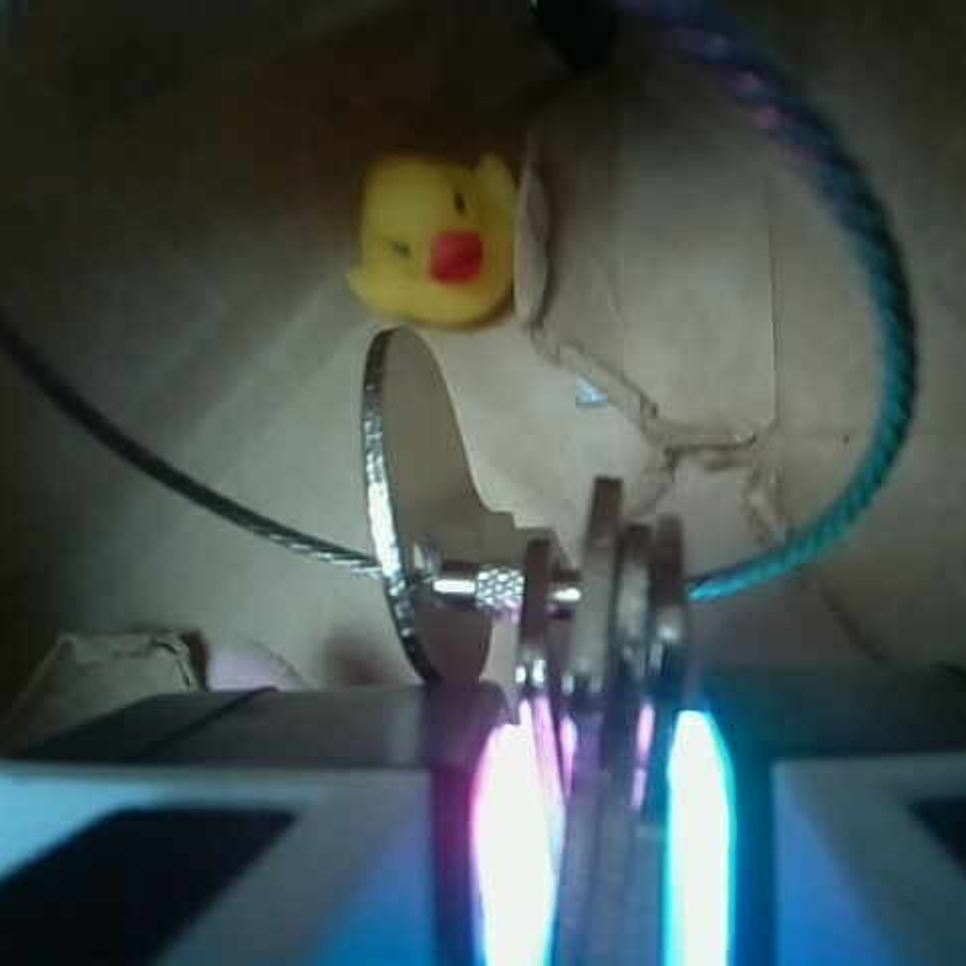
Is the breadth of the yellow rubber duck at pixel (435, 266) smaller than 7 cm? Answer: Yes.
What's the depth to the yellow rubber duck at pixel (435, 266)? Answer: Approximately 0.113 m.
